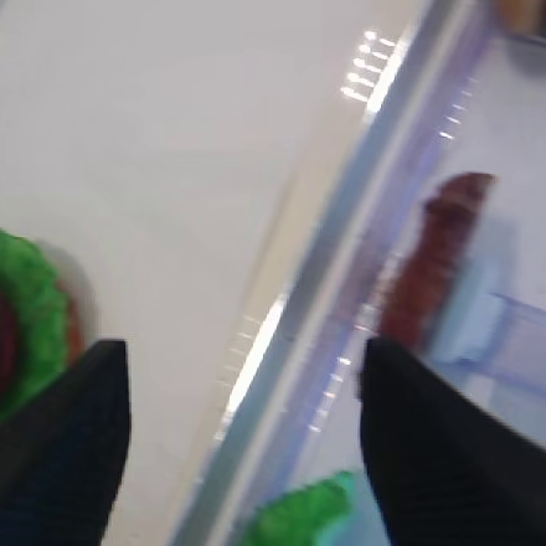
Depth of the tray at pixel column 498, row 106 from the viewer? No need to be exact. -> Roughly 0.27 metres
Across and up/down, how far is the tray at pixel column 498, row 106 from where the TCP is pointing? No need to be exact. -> Right: 0.11 metres / up: 0.03 metres
